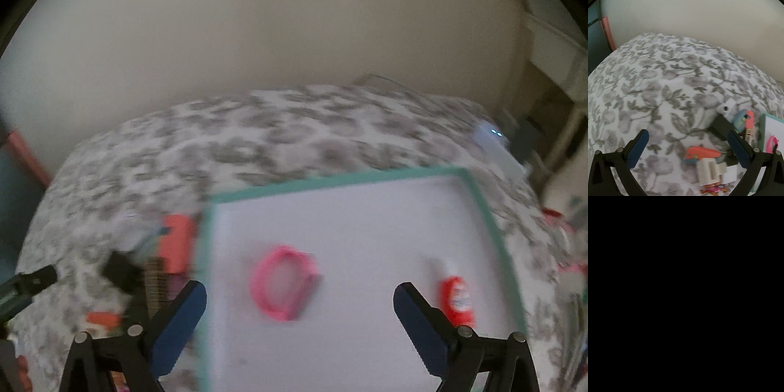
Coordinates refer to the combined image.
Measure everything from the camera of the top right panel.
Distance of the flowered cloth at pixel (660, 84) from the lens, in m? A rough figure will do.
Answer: About 0.26 meters.
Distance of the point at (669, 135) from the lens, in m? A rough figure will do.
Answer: About 0.19 meters.
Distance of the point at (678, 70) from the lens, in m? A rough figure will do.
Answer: About 0.30 meters.
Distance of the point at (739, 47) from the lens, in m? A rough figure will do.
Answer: About 0.37 meters.
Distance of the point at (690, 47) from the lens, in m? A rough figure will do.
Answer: About 0.39 meters.
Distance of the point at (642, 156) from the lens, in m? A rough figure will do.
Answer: About 0.16 meters.
